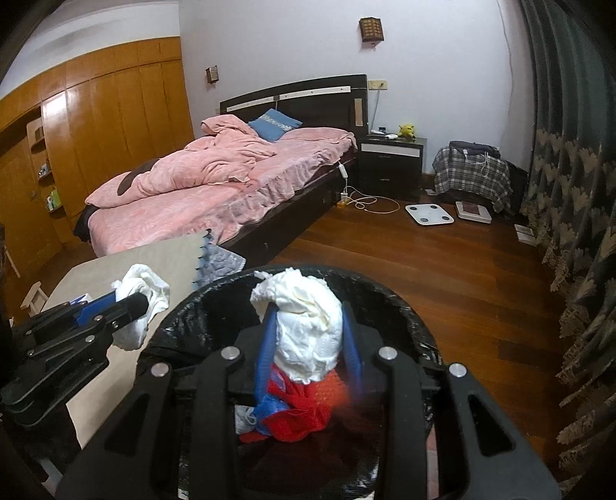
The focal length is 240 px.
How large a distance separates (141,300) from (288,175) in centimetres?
121.4

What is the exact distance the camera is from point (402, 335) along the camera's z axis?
0.247 meters

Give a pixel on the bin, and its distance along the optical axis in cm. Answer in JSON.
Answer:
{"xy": [408, 319], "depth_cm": 24.5}

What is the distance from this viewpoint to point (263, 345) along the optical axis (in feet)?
0.285

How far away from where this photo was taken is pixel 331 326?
0.334 ft

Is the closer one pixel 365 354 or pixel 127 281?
pixel 365 354

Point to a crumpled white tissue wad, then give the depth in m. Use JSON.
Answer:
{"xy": [304, 330], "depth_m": 0.104}

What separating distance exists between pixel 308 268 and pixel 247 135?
1427mm

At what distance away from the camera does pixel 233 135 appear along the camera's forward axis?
1385 millimetres

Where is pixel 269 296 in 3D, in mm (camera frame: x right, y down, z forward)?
(-20, 22, 114)

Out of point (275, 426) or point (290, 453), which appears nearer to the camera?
point (290, 453)

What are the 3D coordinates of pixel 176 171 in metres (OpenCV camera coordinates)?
(-0.690, -0.421, 1.044)

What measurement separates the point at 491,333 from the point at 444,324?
222 millimetres

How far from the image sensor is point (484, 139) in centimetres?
135.6

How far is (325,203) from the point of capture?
162.1cm

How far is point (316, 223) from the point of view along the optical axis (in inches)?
61.10

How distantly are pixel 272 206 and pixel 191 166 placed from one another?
0.480 meters

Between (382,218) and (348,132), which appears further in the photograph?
(348,132)

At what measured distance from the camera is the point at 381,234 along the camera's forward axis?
137.3cm
